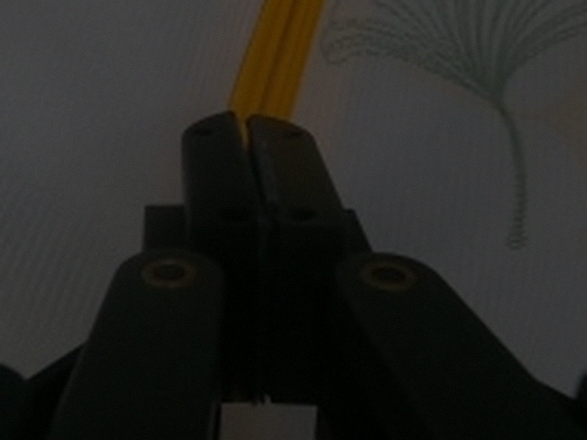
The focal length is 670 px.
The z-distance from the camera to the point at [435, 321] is 2.5 inches.
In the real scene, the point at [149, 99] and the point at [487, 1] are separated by 2.7 inches, point to point.
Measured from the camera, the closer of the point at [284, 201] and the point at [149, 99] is the point at [284, 201].
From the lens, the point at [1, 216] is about 4.0 inches away.
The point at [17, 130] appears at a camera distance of 4.1 inches.
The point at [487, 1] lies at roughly 5.3 inches from the camera.
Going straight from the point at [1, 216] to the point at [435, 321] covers 2.8 inches.
